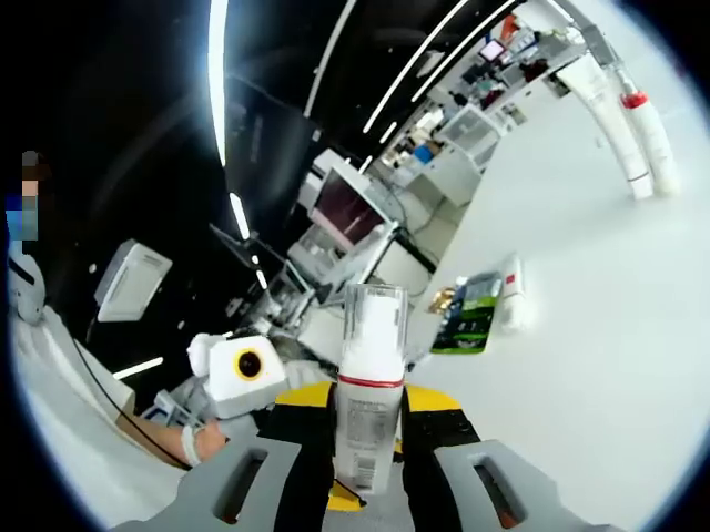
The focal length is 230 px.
what depth is the spot at pixel 404,420 at
I need it in centimeters. Approx. 8.2 cm
How far away does the small white bottle at 510,294 sit from the point where this was shot in centimeters? Approx. 25.2 cm
Which object lies further away from the lens, the spot at pixel 528,243 or the spot at pixel 322,438? The spot at pixel 528,243
Which is nearer in depth, the spot at pixel 357,371 or the spot at pixel 546,239? The spot at pixel 357,371
Out of the spot at pixel 520,267 and the spot at pixel 308,361, which one is the farther away? The spot at pixel 308,361
